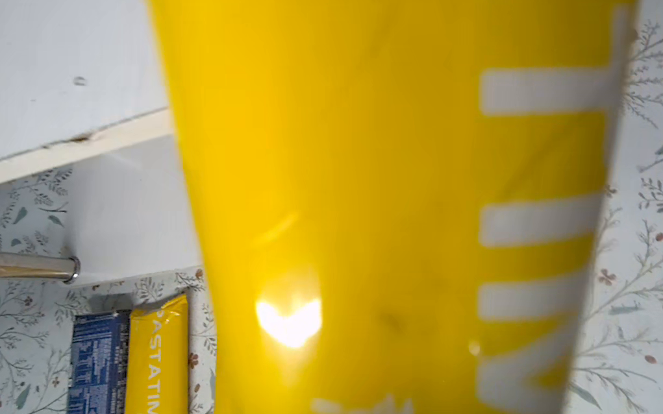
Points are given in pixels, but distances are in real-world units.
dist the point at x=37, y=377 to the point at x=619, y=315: 0.725 m
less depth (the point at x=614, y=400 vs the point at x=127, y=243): the point at x=614, y=400
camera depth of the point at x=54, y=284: 0.701 m
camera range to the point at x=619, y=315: 0.371 m
